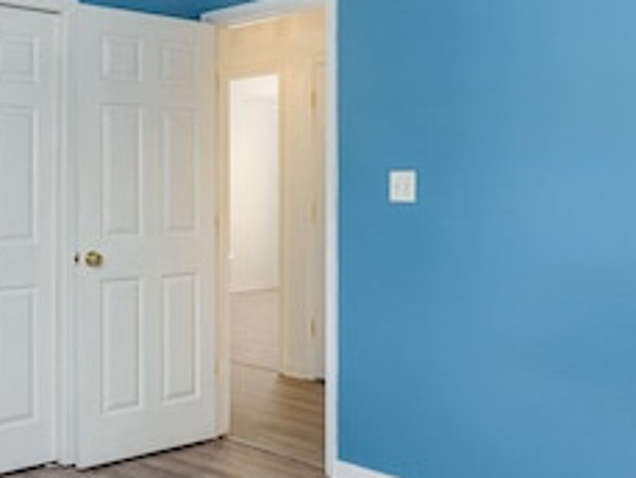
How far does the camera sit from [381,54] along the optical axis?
12.0ft

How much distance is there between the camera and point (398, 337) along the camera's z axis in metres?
3.67

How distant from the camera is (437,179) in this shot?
138 inches

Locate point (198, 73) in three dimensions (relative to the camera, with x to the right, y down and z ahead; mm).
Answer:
(-628, -862, 4297)

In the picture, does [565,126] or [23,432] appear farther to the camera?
[23,432]

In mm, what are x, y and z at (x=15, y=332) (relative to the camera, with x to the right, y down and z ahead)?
(-1386, 418, 3782)

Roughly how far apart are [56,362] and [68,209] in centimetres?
72

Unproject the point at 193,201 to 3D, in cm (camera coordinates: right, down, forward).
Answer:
(-65, -20, 430)

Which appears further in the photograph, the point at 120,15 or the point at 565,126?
the point at 120,15

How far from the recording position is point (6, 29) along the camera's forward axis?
3.65 metres

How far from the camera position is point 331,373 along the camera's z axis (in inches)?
155

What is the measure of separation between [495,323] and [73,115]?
6.84ft

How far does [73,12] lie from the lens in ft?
12.5

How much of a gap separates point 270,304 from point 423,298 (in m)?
5.72

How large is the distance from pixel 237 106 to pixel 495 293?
6816 mm

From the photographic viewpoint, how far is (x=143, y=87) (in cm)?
407

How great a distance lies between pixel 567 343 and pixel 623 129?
0.79 m

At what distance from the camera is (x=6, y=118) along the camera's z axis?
368 cm

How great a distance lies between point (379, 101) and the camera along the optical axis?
3681mm

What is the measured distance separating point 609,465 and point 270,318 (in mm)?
5409
